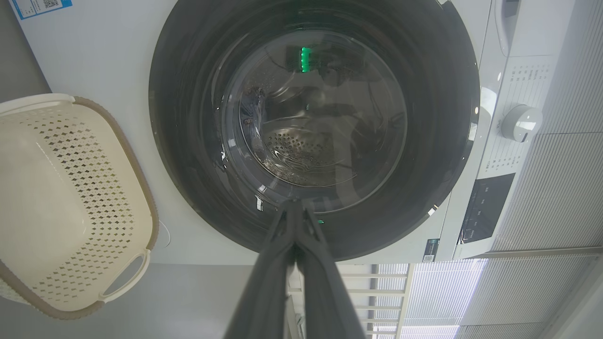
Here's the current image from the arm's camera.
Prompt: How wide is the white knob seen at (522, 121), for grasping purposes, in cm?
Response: Around 5.1 centimeters, I'd say.

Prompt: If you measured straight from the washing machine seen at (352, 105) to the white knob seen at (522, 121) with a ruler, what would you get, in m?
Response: roughly 0.257 meters

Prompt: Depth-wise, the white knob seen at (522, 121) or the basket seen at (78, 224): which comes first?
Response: That would be the white knob.

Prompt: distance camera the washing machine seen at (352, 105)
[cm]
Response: The camera is 36.6 centimeters from the washing machine seen at (352, 105).

